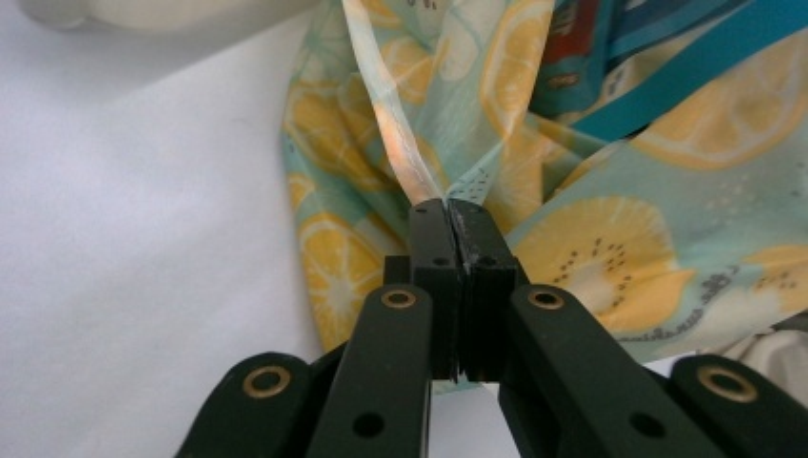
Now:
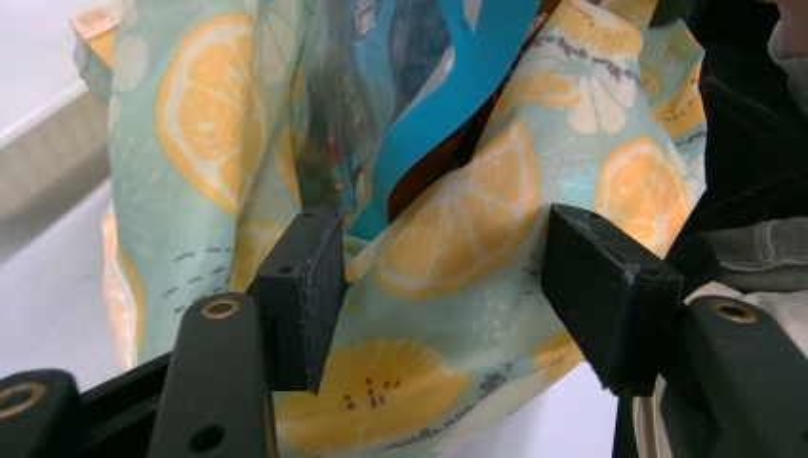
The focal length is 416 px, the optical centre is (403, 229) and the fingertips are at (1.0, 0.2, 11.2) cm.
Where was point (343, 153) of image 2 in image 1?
[602, 41]
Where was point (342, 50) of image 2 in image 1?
out of view
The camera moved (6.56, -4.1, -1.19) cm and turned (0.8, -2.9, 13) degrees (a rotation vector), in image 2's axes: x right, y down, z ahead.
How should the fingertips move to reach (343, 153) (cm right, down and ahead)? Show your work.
In image 1: (602, 41)
Lens distortion: small
Without the rotation = (602, 41) rotated by (-0.8, 2.9, -13) degrees = (579, 1)
Disparity in x = 579 − 343 = 236 px
Pixels from centre = 579 − 403 = 176 px
Depth = (focal length × move right − pixels from centre × move ahead) / disparity = (416 × 6.56 − 176 × (-1.19)) / 236 = (2728.96 − (-209.44)) / 236 = 2938.4 / 236 = 12.5 cm
Right of the camera = (x − centre x) × depth / focal length = (343 − 403) × 12.5 / 416 = -1.8 cm
Down from the camera = (y − centre y) × depth / focal length = (153 − 229) × 12.5 / 416 = -2.3 cm
From the fingertips = (right, down, depth) − fingertips = (-1.8, -2.3, 12.5) − (1.0, 0.2, 11.2) = (-2.8, -2.5, 1.3) cm
Between the fingers? no
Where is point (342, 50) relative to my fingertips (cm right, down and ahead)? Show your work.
In image 1: out of view, so can't triangulate
Estimated depth ≈ 11.5 cm
Right of the camera = (x − centre x) × depth / focal length = (342 − 403) × 11.5 / 416 = -1.7 cm
Down from the camera = (y − centre y) × depth / focal length = (50 − 229) × 11.5 / 416 = -4.9 cm
From the fingertips = (right, down, depth) − fingertips = (-1.7, -4.9, 11.5) − (1.0, 0.2, 11.2) = (-2.7, -5.1, 0.3) cm
Between the fingers? no
